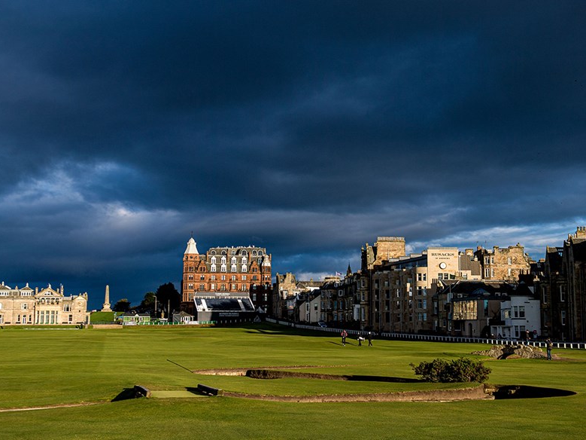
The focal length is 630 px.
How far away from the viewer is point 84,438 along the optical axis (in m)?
19.1

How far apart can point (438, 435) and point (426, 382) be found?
1560 cm

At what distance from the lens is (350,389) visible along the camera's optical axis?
32.0 m

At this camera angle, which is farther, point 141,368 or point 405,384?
point 141,368

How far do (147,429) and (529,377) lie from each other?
27.3 metres

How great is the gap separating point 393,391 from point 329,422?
30.2ft

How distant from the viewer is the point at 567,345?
7928 cm

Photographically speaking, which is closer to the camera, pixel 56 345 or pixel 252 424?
pixel 252 424

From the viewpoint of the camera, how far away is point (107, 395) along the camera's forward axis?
29854 mm

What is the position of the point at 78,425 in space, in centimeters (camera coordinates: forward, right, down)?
(2136, -722, 691)

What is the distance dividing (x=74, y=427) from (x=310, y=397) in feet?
36.3

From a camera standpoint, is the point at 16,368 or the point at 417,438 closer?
the point at 417,438

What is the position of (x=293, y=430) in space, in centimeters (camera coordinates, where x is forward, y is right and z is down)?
(2025, 0, 675)

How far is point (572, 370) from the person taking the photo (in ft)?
151

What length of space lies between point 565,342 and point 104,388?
213 feet

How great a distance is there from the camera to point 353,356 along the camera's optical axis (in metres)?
59.3

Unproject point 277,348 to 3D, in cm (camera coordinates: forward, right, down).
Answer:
(7565, -189, 1538)

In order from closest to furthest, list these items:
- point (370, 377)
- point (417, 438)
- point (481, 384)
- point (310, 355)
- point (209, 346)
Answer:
point (417, 438)
point (481, 384)
point (370, 377)
point (310, 355)
point (209, 346)

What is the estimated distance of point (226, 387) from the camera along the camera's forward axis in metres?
31.9

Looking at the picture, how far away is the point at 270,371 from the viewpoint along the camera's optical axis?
135 feet

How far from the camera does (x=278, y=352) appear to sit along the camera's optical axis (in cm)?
6546

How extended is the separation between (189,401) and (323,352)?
41.7 metres

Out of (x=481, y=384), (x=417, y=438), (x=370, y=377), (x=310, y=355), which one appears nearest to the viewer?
(x=417, y=438)
